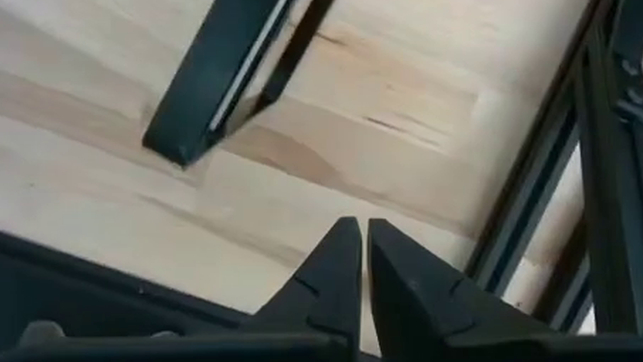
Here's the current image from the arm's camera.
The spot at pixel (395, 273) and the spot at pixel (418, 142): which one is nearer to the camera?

The spot at pixel (395, 273), it seems.

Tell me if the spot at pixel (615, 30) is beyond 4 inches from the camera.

yep

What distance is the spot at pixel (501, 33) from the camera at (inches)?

The depth is 10 inches.

